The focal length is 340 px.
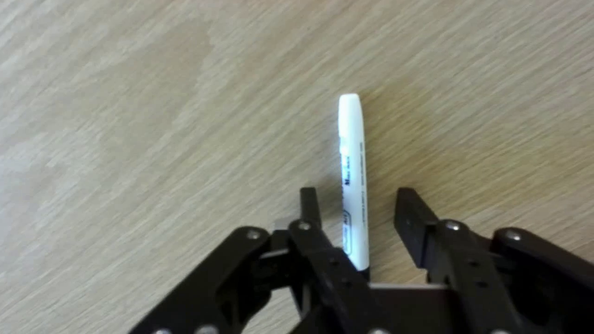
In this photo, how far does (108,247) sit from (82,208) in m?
0.026

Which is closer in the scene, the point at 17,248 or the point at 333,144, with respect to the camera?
the point at 333,144

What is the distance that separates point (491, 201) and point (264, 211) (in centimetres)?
11.9

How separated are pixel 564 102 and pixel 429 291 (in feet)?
0.427

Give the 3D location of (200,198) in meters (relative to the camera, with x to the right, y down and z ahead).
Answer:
(-0.051, 0.016, 0.181)

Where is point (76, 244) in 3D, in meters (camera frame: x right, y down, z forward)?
(-0.124, 0.043, 0.191)

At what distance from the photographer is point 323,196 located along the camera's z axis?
0.178 meters

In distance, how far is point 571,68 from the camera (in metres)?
0.156

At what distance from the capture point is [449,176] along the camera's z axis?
0.568 ft

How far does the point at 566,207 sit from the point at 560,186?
0.041 feet

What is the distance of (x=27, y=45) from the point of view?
0.525ft

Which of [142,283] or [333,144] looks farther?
[142,283]

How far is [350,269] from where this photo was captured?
0.093 meters

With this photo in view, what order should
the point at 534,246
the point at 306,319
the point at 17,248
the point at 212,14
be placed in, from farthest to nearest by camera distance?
the point at 17,248
the point at 212,14
the point at 534,246
the point at 306,319

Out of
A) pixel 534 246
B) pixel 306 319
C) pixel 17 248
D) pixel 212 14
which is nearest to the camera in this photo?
pixel 306 319

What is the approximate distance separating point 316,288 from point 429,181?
104 mm

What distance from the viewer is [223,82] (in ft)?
0.533

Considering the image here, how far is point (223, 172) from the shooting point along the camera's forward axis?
176mm

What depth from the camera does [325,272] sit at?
91 mm

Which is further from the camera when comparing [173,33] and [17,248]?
[17,248]

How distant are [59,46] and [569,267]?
218 mm

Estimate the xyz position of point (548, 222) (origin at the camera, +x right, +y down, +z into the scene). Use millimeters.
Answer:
(132, 29, 179)

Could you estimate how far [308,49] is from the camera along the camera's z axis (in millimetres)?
157
